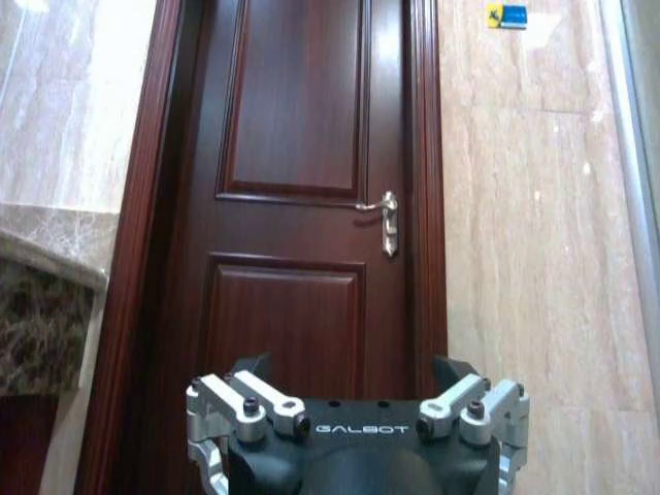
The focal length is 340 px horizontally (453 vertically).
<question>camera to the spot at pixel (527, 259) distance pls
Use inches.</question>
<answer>34.1</answer>
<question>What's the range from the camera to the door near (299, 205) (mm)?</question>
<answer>994</answer>
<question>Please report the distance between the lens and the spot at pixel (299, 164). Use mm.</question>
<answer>1022</answer>
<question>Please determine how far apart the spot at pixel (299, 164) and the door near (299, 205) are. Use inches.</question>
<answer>4.0</answer>
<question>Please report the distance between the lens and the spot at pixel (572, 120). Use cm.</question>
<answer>95.5</answer>
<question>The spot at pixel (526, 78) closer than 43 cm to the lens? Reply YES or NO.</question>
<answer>NO</answer>
